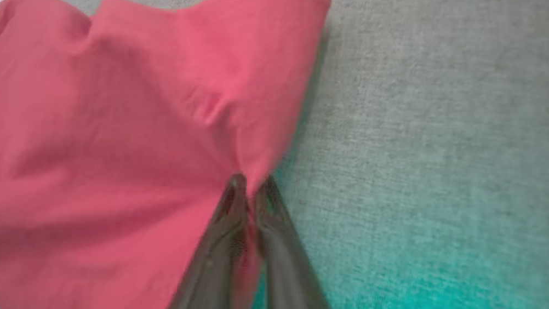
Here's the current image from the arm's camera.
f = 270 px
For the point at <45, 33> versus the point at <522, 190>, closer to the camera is the point at <522, 190>.
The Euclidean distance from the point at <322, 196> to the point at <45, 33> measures 14.1 cm.
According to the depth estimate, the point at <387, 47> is 10.8 cm from the camera.
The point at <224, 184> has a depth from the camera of 9.9 cm.
